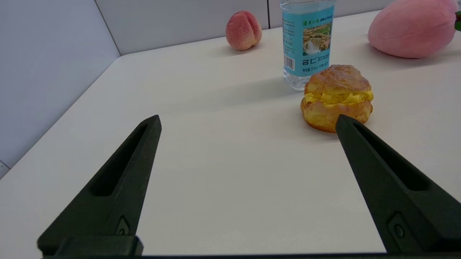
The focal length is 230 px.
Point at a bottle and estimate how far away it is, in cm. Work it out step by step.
Position in the image: (306, 13)
Edge pixels: (283, 45), (330, 45)
Apparent size = 330 - 283 = 47 px
Actual size ~ 6.2 cm
Depth = focal length * actual size / apparent size = 230 * 6.2 / 47 = 30.3 cm
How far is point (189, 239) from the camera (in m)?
0.193
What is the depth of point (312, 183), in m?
0.215
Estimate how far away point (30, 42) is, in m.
0.374
